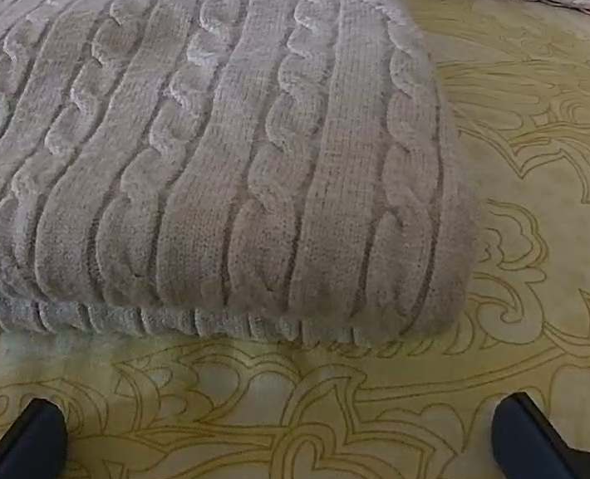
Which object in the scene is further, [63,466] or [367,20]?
[367,20]

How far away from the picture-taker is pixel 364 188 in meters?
0.10

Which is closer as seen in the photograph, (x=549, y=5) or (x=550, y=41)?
(x=550, y=41)

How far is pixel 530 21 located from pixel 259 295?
0.879 feet

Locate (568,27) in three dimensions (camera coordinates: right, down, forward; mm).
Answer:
(171, -133, 267)

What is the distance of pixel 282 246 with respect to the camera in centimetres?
9.3

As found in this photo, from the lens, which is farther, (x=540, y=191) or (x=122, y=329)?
(x=540, y=191)

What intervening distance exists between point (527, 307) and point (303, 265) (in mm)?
79

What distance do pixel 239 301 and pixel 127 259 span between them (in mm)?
23

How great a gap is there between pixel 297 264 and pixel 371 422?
47 millimetres

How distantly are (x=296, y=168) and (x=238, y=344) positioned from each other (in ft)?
0.16

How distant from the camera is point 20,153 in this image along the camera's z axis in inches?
4.41

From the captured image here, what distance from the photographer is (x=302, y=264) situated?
0.306 ft

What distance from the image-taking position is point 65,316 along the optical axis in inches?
4.78

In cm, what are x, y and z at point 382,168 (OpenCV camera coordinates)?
(1.8, -1.5, 10.4)

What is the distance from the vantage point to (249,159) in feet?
0.35

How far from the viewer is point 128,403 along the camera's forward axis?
11.5cm

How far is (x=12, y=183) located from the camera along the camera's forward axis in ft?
0.34

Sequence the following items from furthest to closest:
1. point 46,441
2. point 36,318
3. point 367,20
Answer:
1. point 367,20
2. point 36,318
3. point 46,441

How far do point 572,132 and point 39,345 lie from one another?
0.21 m

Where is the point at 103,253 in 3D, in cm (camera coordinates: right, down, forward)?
(-3.7, 0.3, 9.4)

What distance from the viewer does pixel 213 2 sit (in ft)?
0.51

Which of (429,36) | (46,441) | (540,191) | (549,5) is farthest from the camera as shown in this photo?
(549,5)
